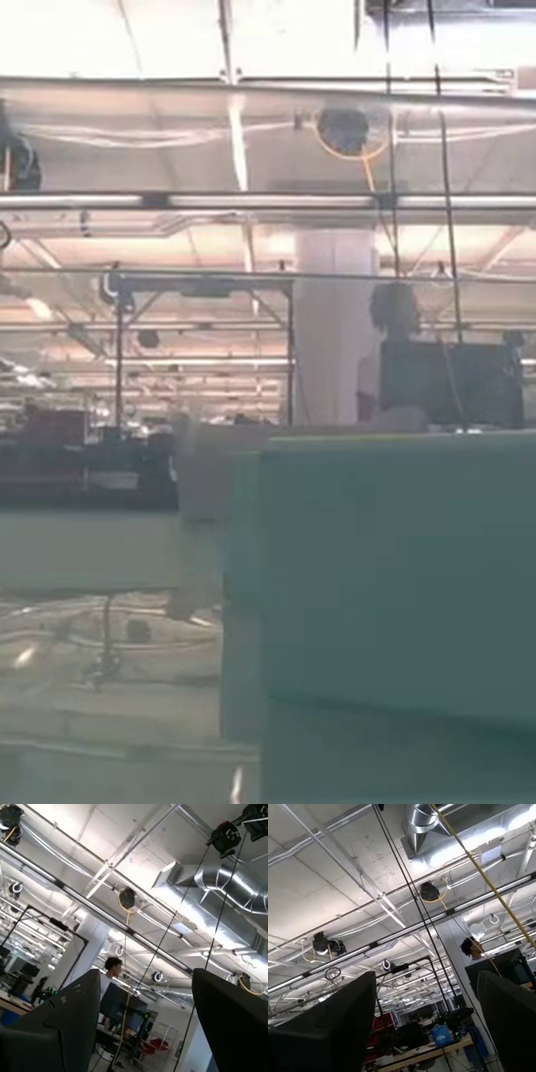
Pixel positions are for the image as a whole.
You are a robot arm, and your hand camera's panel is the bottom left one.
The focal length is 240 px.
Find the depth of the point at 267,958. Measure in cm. About 249.6 centimetres.
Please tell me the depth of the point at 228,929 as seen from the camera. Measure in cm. About 238.3 centimetres.
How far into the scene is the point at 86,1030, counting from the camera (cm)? About 8.3 centimetres.
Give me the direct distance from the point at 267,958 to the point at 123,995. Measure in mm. About 1561 millimetres.
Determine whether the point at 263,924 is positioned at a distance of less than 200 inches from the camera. Yes.
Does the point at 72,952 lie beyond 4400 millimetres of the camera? No.
